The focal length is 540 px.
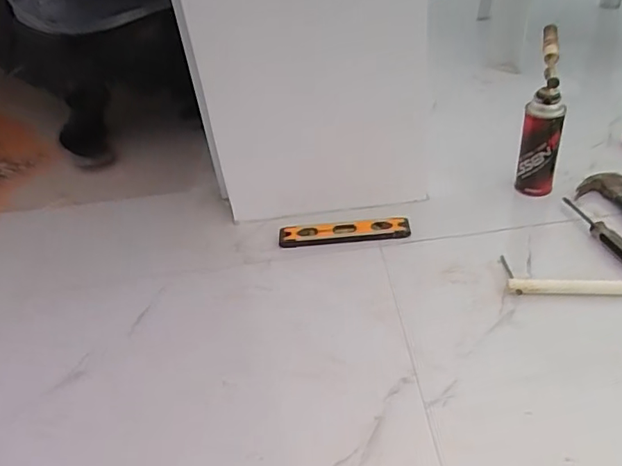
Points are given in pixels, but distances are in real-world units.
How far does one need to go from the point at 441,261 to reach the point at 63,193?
0.757 m

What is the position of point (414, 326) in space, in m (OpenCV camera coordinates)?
(0.139, 0.126, 0.721)

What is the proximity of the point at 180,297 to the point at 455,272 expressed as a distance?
0.402 meters

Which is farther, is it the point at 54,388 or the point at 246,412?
the point at 54,388

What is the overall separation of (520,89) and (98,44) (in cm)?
80.6

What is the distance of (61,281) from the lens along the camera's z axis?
2.916 feet

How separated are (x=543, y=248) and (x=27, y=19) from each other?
989mm

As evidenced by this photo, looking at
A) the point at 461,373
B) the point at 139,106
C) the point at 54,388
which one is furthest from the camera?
the point at 139,106

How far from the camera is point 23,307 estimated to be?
0.852 meters

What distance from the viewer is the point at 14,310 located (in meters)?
0.848

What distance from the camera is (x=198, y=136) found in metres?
1.149

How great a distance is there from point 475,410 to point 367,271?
0.266 meters

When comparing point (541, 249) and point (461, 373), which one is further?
point (541, 249)

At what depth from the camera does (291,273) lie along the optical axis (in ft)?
2.736

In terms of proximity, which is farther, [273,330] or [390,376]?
[273,330]

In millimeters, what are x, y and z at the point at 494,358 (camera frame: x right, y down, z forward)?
(227, 155, 660)

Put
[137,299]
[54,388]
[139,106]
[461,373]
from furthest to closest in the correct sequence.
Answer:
1. [139,106]
2. [137,299]
3. [54,388]
4. [461,373]

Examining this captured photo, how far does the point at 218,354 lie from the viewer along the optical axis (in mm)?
724

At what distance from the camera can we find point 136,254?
896 mm

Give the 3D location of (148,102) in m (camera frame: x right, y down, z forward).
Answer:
(-0.323, -0.259, 1.106)

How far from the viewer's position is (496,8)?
1.221m

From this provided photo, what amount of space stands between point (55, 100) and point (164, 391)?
826mm

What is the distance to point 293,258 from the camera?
2.830 feet
